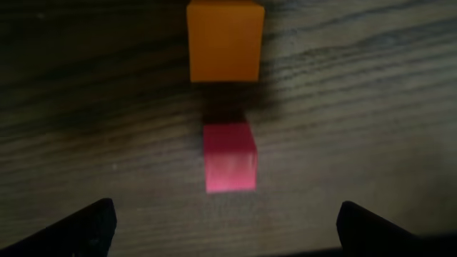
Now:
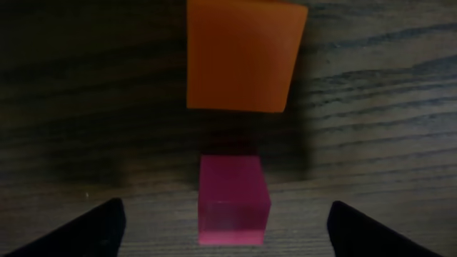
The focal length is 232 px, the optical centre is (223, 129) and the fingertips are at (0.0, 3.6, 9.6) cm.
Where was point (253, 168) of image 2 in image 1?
[243, 131]
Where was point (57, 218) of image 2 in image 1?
[91, 189]
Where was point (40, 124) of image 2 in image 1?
[77, 109]
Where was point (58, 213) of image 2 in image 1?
[91, 185]
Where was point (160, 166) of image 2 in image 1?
[171, 137]
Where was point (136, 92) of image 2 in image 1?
[148, 78]
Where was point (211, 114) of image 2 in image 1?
[207, 91]
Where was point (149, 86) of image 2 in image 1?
[158, 73]
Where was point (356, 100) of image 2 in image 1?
[318, 71]
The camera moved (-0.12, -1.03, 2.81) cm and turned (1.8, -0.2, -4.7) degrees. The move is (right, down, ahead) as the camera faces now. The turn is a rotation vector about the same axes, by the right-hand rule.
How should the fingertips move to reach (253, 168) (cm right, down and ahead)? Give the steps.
In image 1: (243, 131)
Lens distortion: small
Without the rotation = (243, 131) rotated by (-1.8, 0.2, 4.7) degrees = (243, 140)
Shift in y = 140 - 168 = -28 px
Pixels from centre = 140 - 129 = 11 px
Depth = (focal length * move down - pixels from centre * move ahead) / shift = (232 * (-1.03) - 11 * 2.81) / (-28) = (-238.96 - 30.91) / (-28) = -269.87 / (-28) = 9.6 cm
Right of the camera = (x - centre x) * depth / focal length = (253 - 223) * 9.6 / 232 = 1.2 cm
Down from the camera = (y - centre y) * depth / focal length = (168 - 129) * 9.6 / 232 = 1.6 cm
From the fingertips = (right, down, depth) - fingertips = (1.2, 1.6, 9.6) - (0.0, 3.6, 9.6) = (1.2, -2.0, 0.0) cm
If I closed now, would that point be between the fingertips? maybe
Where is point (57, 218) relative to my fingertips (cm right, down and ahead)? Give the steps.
In image 1: (91, 189)
Lens distortion: small
Without the rotation = (91, 189) rotated by (-1.8, 0.2, 4.7) degrees = (86, 186)
Shift in y = 186 - 218 = -32 px
Pixels from centre = 186 - 129 = 57 px
Depth = (focal length * move down - pixels from centre * move ahead) / shift = (232 * (-1.03) - 57 * 2.81) / (-32) = (-238.96 - 160.17) / (-32) = -399.13 / (-32) = 12.5 cm
Right of the camera = (x - centre x) * depth / focal length = (57 - 223) * 12.5 / 232 = -8.9 cm
Down from the camera = (y - centre y) * depth / focal length = (218 - 129) * 12.5 / 232 = 4.8 cm
From the fingertips = (right, down, depth) - fingertips = (-8.9, 4.8, 12.5) - (0.0, 3.6, 9.6) = (-8.9, 1.2, 2.9) cm
If I closed now, would that point be between the fingertips? no
